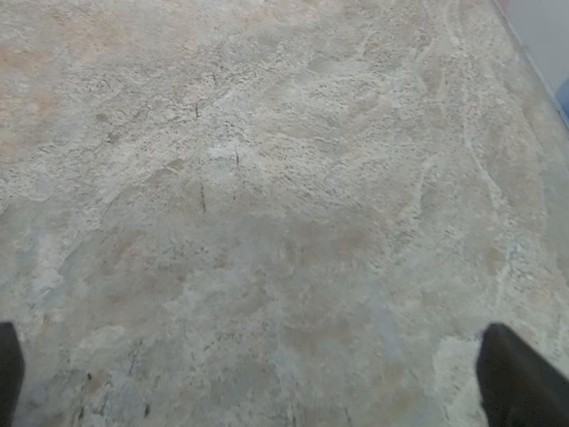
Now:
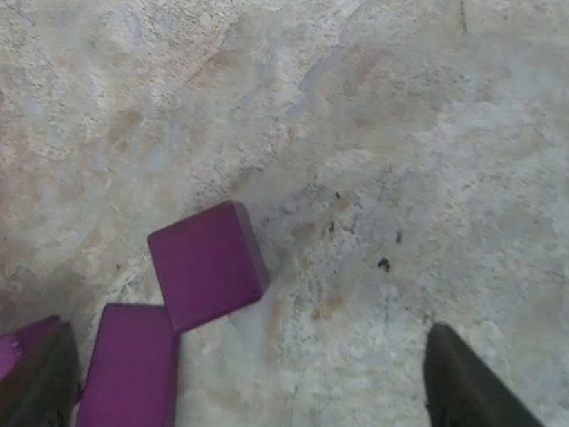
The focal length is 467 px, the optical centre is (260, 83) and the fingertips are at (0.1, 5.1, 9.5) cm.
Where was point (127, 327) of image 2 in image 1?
out of view
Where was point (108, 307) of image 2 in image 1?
out of view
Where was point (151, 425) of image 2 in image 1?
out of view
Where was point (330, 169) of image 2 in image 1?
[83, 350]
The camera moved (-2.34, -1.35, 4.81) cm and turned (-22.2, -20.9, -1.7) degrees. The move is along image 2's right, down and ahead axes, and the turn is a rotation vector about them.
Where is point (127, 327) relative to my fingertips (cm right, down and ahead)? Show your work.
In image 1: out of view, so can't triangulate
Depth by eye ≈ 16.9 cm
Right of the camera ≈ -4.8 cm
Down from the camera ≈ 8.3 cm
From the fingertips = (right, down, depth) - fingertips = (-4.8, 8.3, 16.9) - (0.1, 5.1, 9.5) = (-4.9, 3.2, 7.4) cm
Between the fingers? no
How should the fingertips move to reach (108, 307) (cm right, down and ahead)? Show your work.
In image 1: out of view, so can't triangulate
Depth by eye ≈ 17.2 cm
Right of the camera ≈ -5.6 cm
Down from the camera ≈ 7.7 cm
From the fingertips = (right, down, depth) - fingertips = (-5.6, 7.7, 17.2) - (0.1, 5.1, 9.5) = (-5.7, 2.6, 7.7) cm
Between the fingers? no
